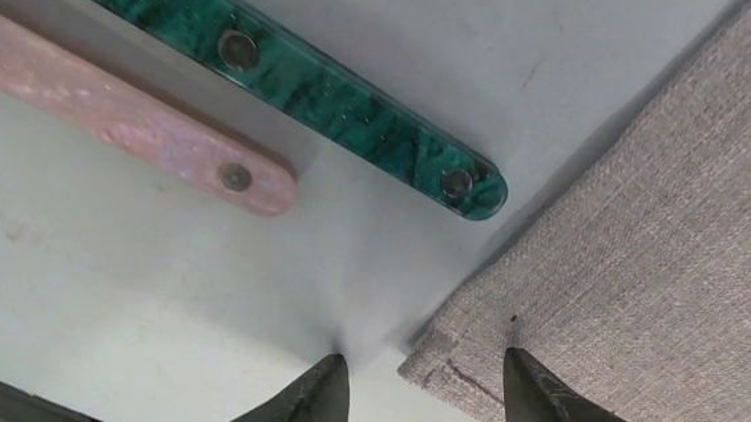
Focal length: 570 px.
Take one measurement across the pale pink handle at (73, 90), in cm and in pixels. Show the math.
True size ≈ 1.1 cm
Opposite edges: (61, 117), (88, 62)
Size in pixels = √((88 - 61)² + (117 - 62)²) = 61 px
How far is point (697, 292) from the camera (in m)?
0.149
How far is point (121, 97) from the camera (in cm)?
9.9
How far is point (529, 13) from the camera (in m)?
0.104
